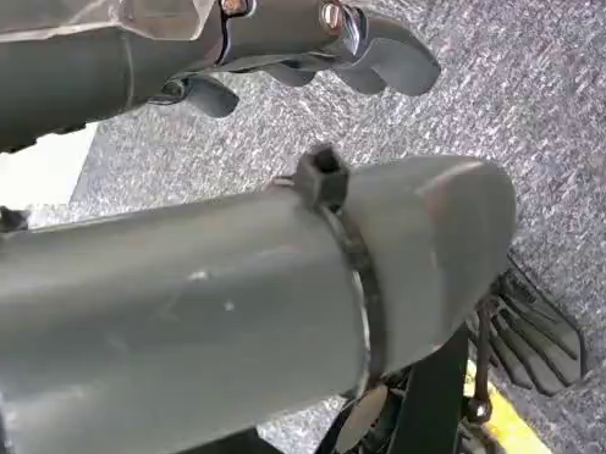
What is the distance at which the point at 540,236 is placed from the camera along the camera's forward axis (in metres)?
0.56

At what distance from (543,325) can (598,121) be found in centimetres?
21.4

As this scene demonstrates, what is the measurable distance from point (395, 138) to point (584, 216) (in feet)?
0.80

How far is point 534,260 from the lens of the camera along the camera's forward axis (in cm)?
56.3

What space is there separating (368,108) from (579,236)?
306 mm

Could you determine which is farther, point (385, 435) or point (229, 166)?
point (229, 166)

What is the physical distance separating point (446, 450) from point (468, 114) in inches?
15.84

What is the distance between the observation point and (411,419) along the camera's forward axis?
330 mm

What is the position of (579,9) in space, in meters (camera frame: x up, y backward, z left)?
(0.220, -0.520, -0.279)

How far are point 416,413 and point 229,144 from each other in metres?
0.64

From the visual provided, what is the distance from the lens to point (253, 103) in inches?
33.26

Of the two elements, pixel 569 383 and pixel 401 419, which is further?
pixel 569 383

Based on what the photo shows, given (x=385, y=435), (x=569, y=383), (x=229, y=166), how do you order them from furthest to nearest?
1. (x=229, y=166)
2. (x=569, y=383)
3. (x=385, y=435)

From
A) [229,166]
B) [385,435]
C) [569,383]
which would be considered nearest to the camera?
[385,435]

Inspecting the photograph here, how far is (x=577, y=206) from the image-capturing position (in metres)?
0.53

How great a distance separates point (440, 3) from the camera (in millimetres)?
620

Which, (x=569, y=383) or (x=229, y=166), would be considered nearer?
(x=569, y=383)

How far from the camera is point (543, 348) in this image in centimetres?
54.9

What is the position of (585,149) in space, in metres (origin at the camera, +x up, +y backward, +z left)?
(0.078, -0.524, -0.285)

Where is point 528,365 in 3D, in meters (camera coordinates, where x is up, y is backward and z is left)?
(-0.148, -0.561, -0.241)

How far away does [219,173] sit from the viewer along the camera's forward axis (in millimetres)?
911

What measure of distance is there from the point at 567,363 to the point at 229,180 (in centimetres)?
57.9

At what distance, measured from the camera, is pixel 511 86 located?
57.1 cm
